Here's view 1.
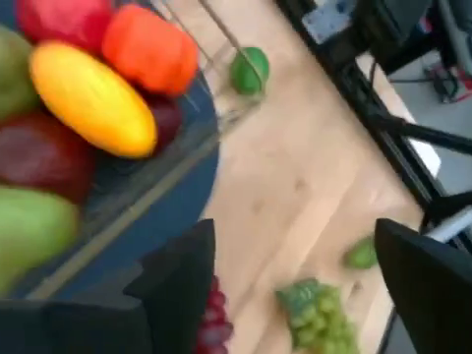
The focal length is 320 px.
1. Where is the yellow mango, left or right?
Left
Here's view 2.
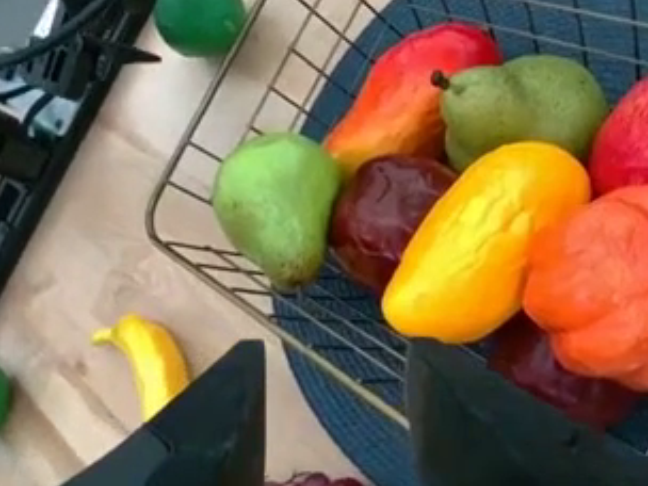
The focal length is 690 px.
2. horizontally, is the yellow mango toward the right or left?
Right
